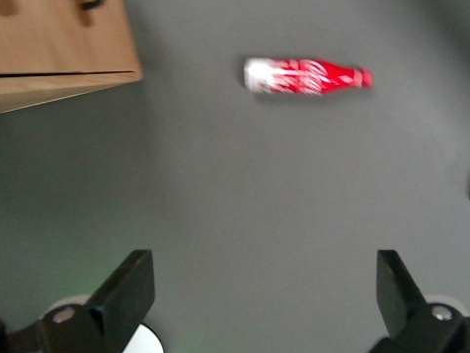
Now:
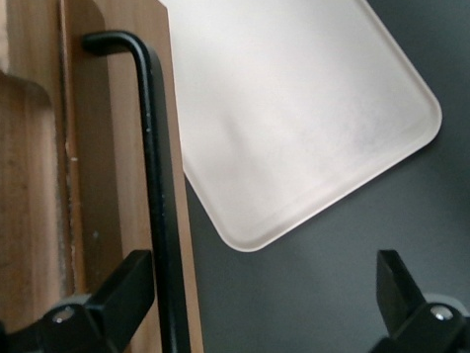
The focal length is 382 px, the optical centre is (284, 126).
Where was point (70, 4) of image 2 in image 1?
out of view
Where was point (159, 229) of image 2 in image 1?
moved
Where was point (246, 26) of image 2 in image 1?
out of view
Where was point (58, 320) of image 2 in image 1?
on the gripper
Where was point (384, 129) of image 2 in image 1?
out of view
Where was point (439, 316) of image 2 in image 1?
on the gripper
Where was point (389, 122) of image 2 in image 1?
out of view
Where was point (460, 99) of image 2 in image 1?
out of view
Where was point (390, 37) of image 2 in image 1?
out of view
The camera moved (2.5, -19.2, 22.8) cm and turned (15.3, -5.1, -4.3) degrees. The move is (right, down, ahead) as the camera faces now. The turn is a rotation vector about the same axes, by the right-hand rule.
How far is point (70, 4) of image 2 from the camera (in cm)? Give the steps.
Same point in image 1: out of view, so can't triangulate
Depth by eye ≈ 16.7 cm
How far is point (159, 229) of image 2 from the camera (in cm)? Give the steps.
Same point in image 1: it moved, so can't triangulate
Depth by eye ≈ 15.0 cm
